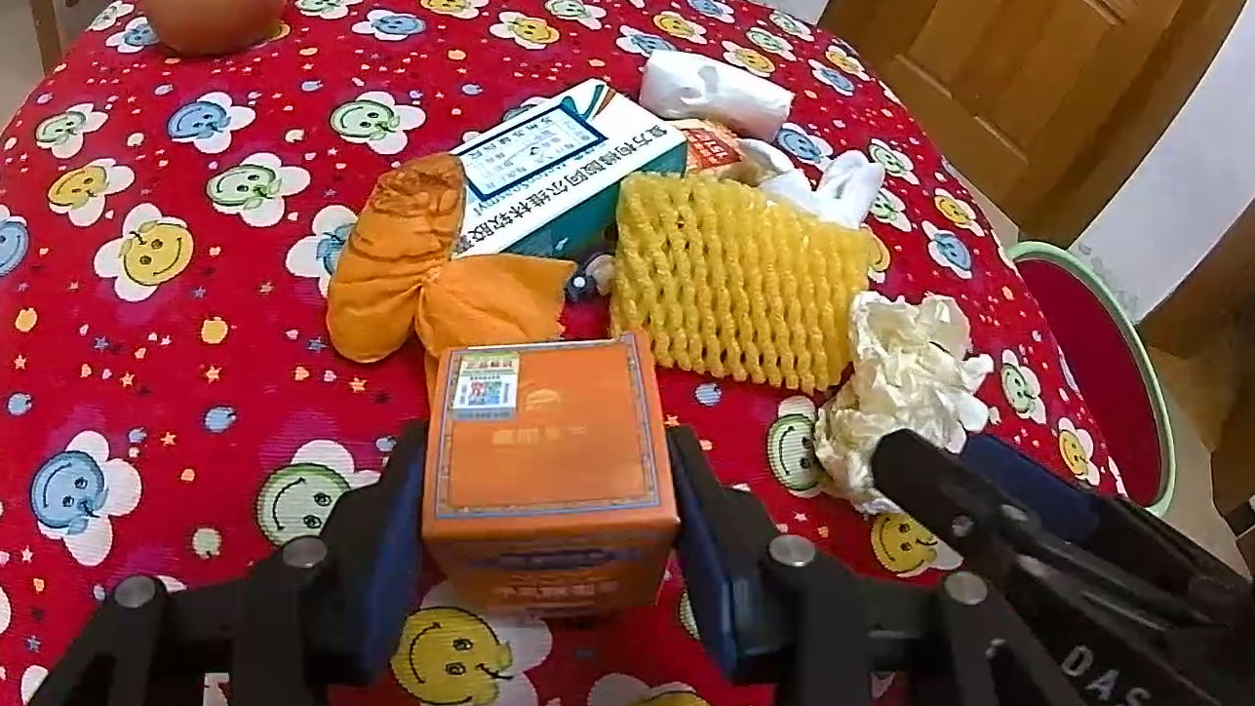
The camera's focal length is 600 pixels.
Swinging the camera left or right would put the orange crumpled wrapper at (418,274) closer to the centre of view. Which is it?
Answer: left
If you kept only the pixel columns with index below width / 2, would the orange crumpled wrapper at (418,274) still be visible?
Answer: yes
